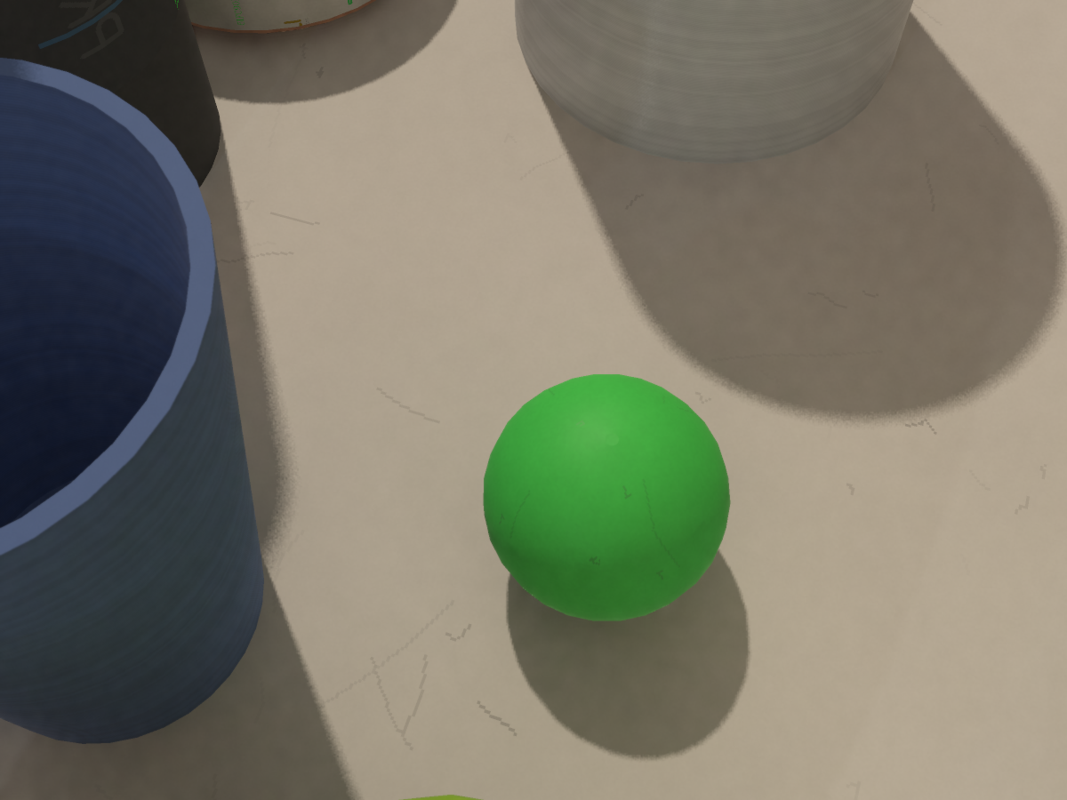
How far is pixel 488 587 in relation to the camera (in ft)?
0.807

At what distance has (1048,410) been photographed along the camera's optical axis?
0.867 ft

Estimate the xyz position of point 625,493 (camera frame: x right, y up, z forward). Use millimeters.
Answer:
(15, -15, 210)

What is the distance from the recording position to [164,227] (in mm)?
182

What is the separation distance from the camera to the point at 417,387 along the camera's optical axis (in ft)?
0.876

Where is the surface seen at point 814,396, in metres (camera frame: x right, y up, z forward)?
(0.056, 0.001, 0.266)

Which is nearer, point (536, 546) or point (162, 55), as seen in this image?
point (536, 546)

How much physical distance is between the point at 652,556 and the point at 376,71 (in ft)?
0.493

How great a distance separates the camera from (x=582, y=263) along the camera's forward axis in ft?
0.925

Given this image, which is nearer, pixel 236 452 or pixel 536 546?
pixel 236 452

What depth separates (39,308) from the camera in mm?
215

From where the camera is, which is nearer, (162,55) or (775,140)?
(162,55)

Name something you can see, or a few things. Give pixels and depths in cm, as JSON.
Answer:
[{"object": "ball", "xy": [606, 497], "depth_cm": 21.0}]

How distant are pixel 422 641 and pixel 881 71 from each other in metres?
0.162

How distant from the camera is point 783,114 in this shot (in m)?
0.283

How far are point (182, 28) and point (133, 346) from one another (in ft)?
0.266

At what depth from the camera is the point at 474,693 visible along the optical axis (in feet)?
0.775

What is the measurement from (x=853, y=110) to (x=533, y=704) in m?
0.152
